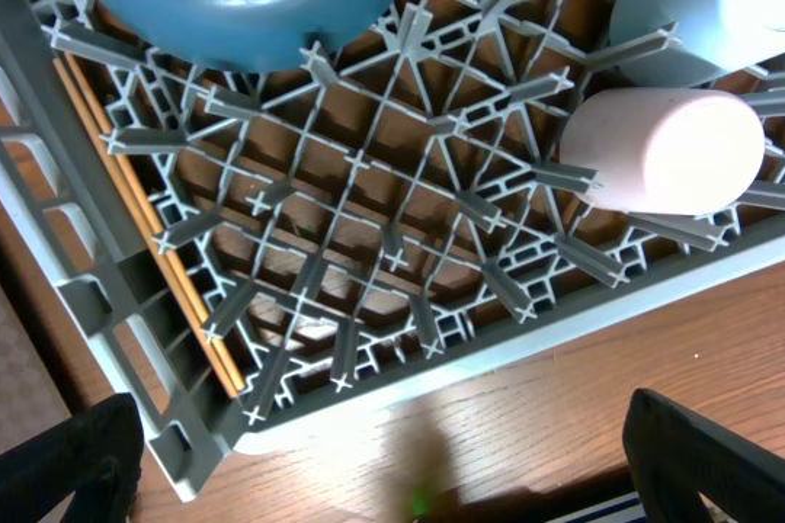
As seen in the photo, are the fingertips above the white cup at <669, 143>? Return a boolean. False.
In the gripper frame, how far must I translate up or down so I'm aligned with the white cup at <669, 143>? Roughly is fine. 31 millimetres up.
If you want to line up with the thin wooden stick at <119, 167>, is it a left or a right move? Left.
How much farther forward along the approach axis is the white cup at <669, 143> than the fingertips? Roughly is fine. Roughly 147 millimetres.
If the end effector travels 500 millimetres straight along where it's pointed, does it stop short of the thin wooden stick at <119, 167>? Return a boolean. False
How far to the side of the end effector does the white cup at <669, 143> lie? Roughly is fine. 130 millimetres right.
